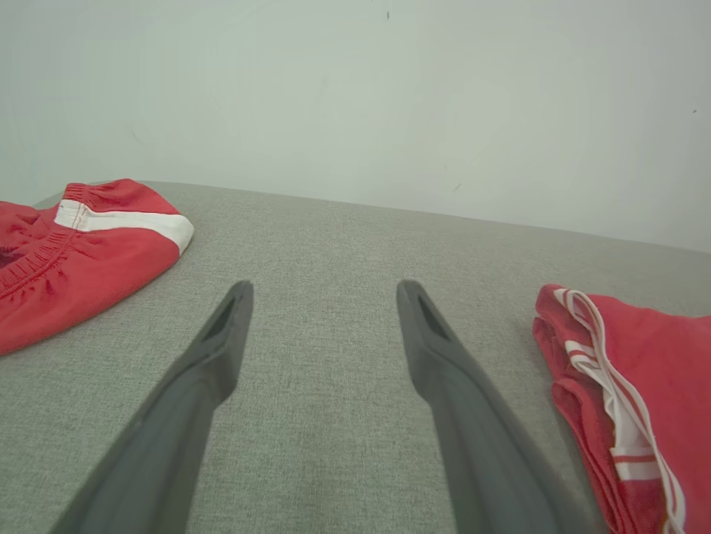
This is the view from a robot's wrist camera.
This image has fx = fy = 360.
Looking at the point at (115, 348) and the point at (291, 280), what sits nearer the lens is the point at (115, 348).
Looking at the point at (50, 278) and the point at (187, 113), what sits nearer the lens is the point at (50, 278).
Looking at the point at (332, 486) and the point at (158, 108), what sits nearer the lens is the point at (332, 486).
From the lens, the point at (475, 161) is about 66 cm away.
The real-world distance between the point at (475, 161) and the point at (187, 113) is approximately 51 cm.
